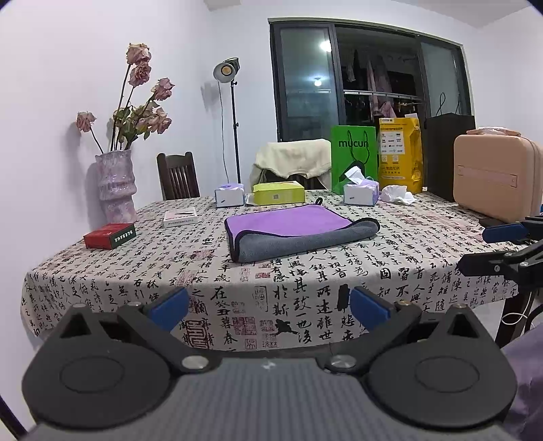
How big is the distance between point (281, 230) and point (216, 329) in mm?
267

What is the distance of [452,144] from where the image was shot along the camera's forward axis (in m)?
0.703

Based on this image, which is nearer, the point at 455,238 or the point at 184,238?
the point at 455,238

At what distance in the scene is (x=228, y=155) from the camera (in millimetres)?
2143

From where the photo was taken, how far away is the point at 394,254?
0.404m

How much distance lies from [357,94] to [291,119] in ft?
4.502

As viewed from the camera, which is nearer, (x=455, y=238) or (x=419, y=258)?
(x=419, y=258)

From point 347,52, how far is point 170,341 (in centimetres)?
407.3

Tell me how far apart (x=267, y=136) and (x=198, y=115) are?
2.311 ft

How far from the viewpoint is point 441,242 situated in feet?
1.394

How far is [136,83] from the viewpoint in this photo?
570 mm

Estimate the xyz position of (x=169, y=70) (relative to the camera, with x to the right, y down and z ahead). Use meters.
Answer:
(-0.609, -0.943, 1.232)

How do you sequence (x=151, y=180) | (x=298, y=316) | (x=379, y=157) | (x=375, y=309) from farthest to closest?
(x=151, y=180) → (x=379, y=157) → (x=298, y=316) → (x=375, y=309)

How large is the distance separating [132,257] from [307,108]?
2362 millimetres

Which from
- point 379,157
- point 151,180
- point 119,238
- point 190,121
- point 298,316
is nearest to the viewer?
point 298,316

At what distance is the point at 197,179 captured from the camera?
1.617m

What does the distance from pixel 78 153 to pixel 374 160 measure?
1.072 metres

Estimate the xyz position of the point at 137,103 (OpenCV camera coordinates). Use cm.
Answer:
(-60.3, -56.0, 94.3)

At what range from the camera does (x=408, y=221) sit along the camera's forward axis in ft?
1.879

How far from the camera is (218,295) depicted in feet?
1.183

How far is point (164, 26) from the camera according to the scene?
108.1cm

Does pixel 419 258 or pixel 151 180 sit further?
pixel 151 180

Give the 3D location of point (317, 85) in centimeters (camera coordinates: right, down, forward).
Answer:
(48.7, -142.4, 226.6)
